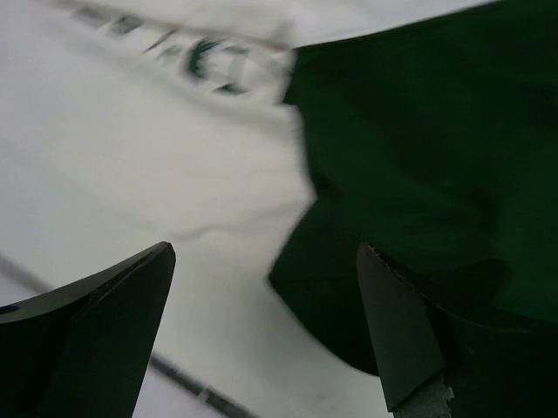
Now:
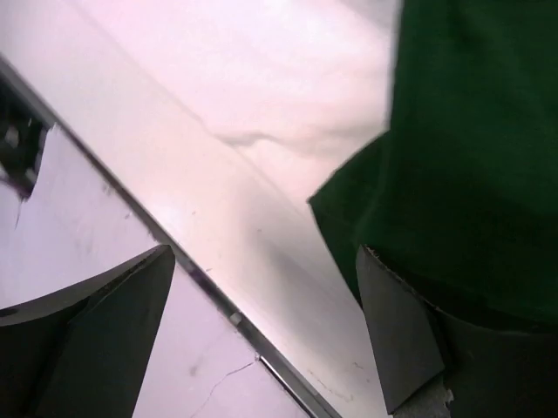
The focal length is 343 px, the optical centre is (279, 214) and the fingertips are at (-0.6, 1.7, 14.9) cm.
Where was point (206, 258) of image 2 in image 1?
[167, 345]
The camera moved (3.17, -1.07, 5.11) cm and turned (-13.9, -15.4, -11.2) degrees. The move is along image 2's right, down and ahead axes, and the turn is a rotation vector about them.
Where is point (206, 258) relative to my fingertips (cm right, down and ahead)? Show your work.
Match in image 1: (167, 345)
Lens distortion: small
Without the rotation = (167, 345) rotated by (13.9, 15.4, 11.2) degrees = (253, 239)
Shift in x = 253 − 206 = 47 px
Pixels from centre = 253 − 279 = -26 px
Depth = (focal length × move right − pixels from centre × move ahead) / shift = (343 × 3.17 − (-26) × 5.11) / 47 = (1087.31 − (-132.86)) / 47 = 1220.17 / 47 = 26.0 cm
Right of the camera = (x − centre x) × depth / focal length = (206 − 279) × 26.0 / 343 = -5.5 cm
Down from the camera = (y − centre y) × depth / focal length = (258 − 214) × 26.0 / 343 = 3.3 cm
Offset = (right, down, depth) − fingertips = (-5.5, 3.3, 26.0) − (-0.6, 1.7, 14.9) = (-4.9, 1.6, 11.1) cm
Between the fingers? no
